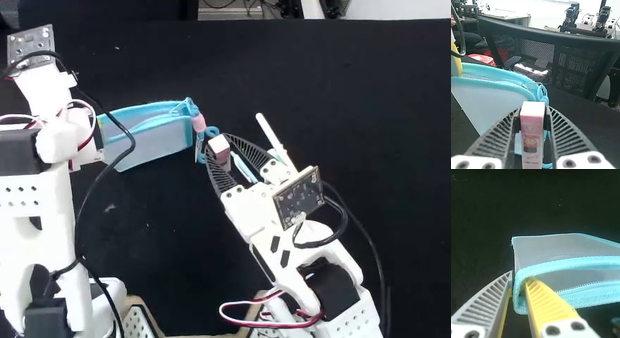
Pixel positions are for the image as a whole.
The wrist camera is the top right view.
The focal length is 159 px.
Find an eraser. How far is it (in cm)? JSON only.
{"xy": [532, 132], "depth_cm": 12.7}
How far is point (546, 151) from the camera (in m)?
0.31
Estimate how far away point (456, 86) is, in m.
0.21
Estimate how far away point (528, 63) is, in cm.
61.2
